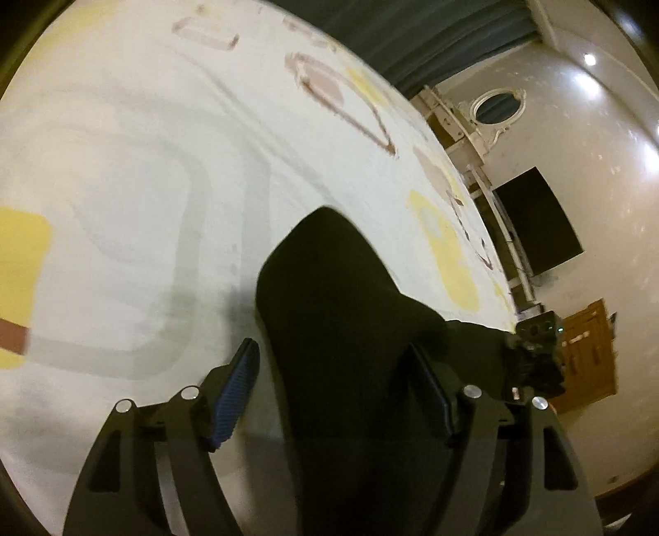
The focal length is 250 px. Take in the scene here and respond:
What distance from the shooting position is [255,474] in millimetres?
86

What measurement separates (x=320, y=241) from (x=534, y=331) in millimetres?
291

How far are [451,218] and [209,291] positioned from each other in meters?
0.531

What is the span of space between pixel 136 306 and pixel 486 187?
2.275 metres

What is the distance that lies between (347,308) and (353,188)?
171 mm

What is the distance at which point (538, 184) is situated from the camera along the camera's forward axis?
4.516ft

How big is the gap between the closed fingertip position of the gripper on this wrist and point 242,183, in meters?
0.113

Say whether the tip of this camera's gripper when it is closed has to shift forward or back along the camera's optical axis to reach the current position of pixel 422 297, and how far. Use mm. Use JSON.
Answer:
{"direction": "forward", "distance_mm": 122}

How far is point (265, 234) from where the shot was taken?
148 millimetres

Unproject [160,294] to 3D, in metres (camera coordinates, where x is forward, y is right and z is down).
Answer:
(0.093, -0.076, 0.008)

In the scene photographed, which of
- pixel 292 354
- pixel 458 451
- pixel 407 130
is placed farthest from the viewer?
pixel 407 130

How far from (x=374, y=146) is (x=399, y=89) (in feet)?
9.087

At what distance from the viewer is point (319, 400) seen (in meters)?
0.098

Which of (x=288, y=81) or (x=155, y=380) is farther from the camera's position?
(x=288, y=81)

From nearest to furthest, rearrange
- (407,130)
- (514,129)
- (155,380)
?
(155,380)
(407,130)
(514,129)

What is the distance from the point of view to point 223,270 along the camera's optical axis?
0.120 metres

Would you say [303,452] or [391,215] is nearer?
[303,452]

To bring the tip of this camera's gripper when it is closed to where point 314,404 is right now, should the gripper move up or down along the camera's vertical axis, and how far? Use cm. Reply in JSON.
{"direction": "down", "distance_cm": 2.0}

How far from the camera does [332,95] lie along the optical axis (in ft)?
1.134

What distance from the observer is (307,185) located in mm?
195

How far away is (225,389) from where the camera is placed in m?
0.075

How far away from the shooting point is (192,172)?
0.126 m

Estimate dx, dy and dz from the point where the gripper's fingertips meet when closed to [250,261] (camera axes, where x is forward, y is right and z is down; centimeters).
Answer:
(0.2, -4.4, -4.3)

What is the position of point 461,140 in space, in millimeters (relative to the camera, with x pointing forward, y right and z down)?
(1757, 1150, -1197)

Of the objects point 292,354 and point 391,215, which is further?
point 391,215

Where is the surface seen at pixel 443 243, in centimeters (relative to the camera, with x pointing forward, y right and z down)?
(38.3, 18.6, -5.6)
